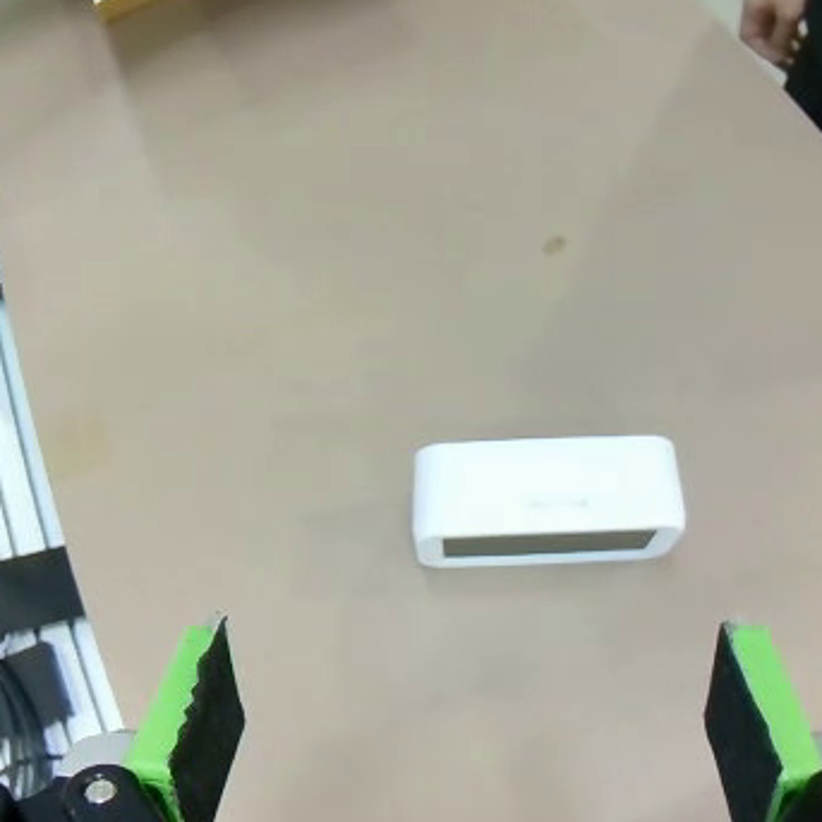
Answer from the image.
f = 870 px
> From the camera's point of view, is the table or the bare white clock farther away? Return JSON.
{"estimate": "table"}
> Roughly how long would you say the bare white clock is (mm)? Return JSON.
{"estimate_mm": 133}
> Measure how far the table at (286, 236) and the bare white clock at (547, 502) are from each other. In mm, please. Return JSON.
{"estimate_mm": 273}
